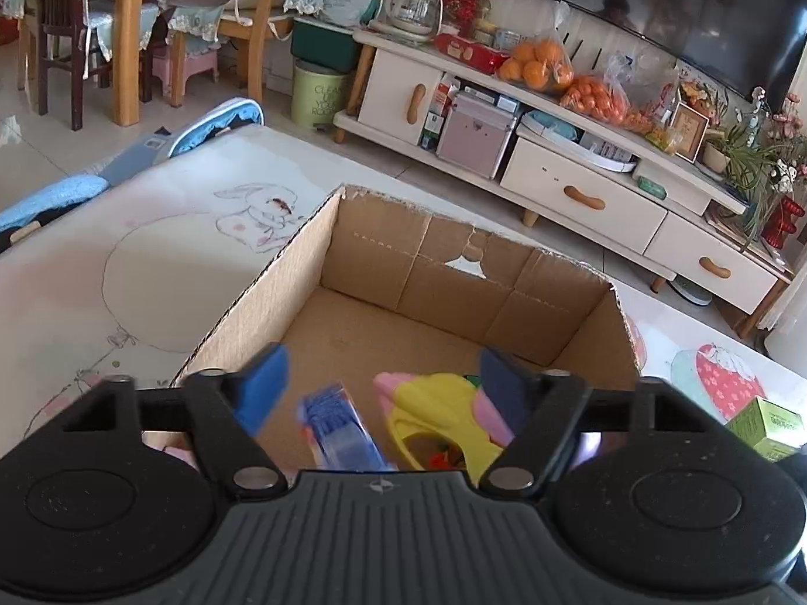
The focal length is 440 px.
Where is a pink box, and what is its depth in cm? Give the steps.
Position in the image: (476, 130)
Edge pixels: (445, 123), (505, 147)
Size in pixels = √((505 − 445)² + (147 − 123)²) = 65 px
Actual size ≈ 19.7 cm
Distance from the camera = focal length × actual size / size in pixels = 440 × 19.7 / 65 = 133.4 cm
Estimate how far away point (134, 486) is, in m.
0.053
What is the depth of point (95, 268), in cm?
29.4
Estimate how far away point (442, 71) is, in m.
1.252
